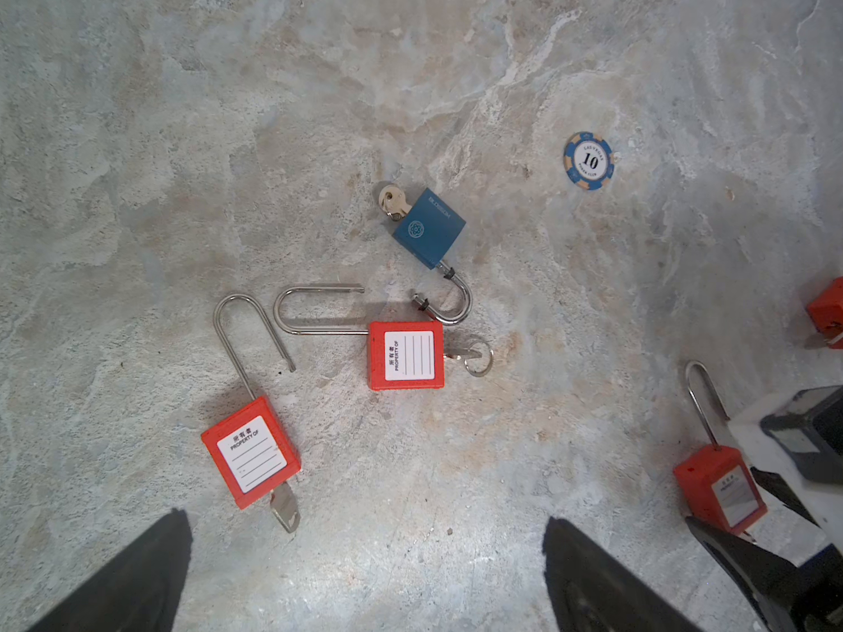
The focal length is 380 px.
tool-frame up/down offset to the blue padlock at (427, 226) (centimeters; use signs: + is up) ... +2.8
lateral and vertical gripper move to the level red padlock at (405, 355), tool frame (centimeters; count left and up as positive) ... -2.6, -3.3
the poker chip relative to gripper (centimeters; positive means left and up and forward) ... -16.9, +5.8, +23.1
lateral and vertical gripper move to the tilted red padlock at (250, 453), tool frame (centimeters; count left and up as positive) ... +6.1, -6.9
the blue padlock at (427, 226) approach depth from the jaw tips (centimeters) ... 17.6
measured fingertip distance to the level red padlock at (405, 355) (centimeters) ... 13.6
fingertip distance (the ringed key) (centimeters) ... 17.4
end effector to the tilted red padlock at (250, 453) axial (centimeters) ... 9.3
